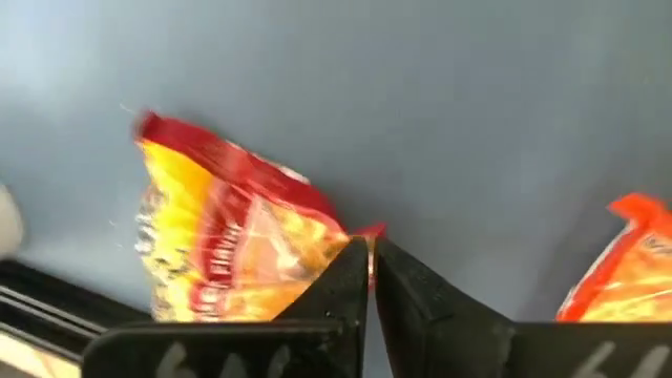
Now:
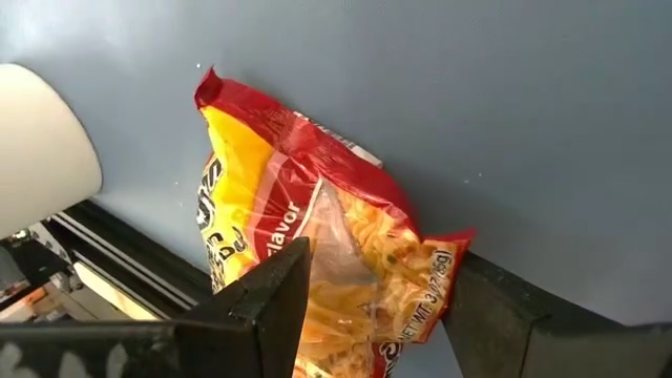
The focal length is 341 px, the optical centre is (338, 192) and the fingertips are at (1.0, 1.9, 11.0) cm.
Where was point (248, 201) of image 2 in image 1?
[193, 224]
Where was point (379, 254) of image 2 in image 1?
[316, 255]
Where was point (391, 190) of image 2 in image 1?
[319, 202]
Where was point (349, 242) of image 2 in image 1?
[287, 249]
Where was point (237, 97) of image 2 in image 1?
[178, 133]
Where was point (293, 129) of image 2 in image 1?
[230, 158]
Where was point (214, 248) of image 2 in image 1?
[159, 271]
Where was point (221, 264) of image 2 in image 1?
[166, 286]
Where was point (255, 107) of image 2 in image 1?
[195, 141]
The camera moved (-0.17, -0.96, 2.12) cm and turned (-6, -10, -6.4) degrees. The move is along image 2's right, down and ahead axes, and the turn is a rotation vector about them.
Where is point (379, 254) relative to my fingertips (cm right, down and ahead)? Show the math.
Same point in image 1: (316, 255)
Lens distortion: small
Corrected for the turn = (316, 255) rotated by (6, 10, 6.4) degrees = (371, 219)
Parallax in y = 219 - 254 = -35 px
Pixels from centre = 219 - 192 = 27 px
Depth = (focal length × move down - pixels from centre × move ahead) / parallax = (341 × (-0.96) - 27 × 2.12) / (-35) = (-327.36 - 57.24) / (-35) = -384.6 / (-35) = 11.0 cm
Right of the camera = (x - centre x) × depth / focal length = (379 - 338) × 11.0 / 341 = 1.3 cm
Down from the camera = (y - centre y) × depth / focal length = (254 - 192) × 11.0 / 341 = 2.0 cm
Offset = (right, down, depth) - fingertips = (1.3, 2.0, 11.0) - (1.0, 1.9, 11.0) = (0.3, 0.1, 0.0) cm
If I closed now, would that point be between the fingertips? yes
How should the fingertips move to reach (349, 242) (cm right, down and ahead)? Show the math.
Same point in image 1: (287, 249)
Lens distortion: small
Corrected for the turn = (287, 249) rotated by (6, 10, 6.4) degrees = (343, 210)
Parallax in y = 210 - 242 = -32 px
Pixels from centre = 210 - 192 = 18 px
Depth = (focal length × move down - pixels from centre × move ahead) / parallax = (341 × (-0.96) - 18 × 2.12) / (-32) = (-327.36 - 38.16) / (-32) = -365.52 / (-32) = 11.4 cm
Right of the camera = (x - centre x) × depth / focal length = (349 - 338) × 11.4 / 341 = 0.4 cm
Down from the camera = (y - centre y) × depth / focal length = (242 - 192) × 11.4 / 341 = 1.7 cm
Offset = (right, down, depth) - fingertips = (0.4, 1.7, 11.4) - (1.0, 1.9, 11.0) = (-0.6, -0.2, 0.4) cm
If I closed now, would that point be between the fingertips? yes
